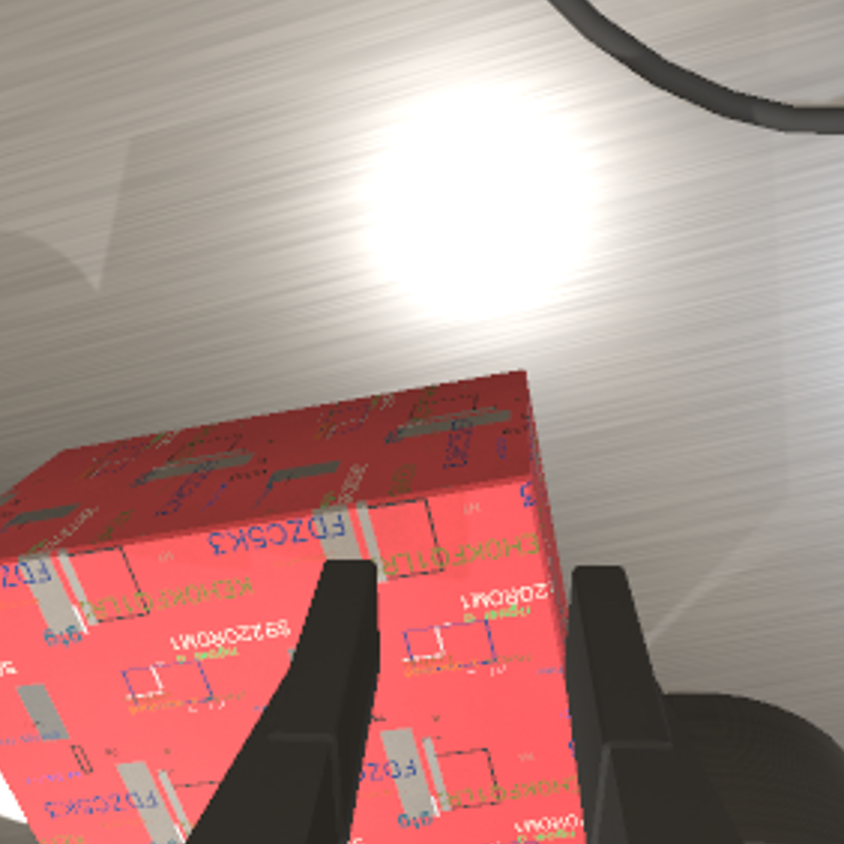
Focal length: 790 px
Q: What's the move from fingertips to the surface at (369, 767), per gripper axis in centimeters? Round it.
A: Left 2 cm, down 5 cm, forward 2 cm.
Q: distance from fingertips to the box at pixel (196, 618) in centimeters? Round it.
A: Around 5 cm.
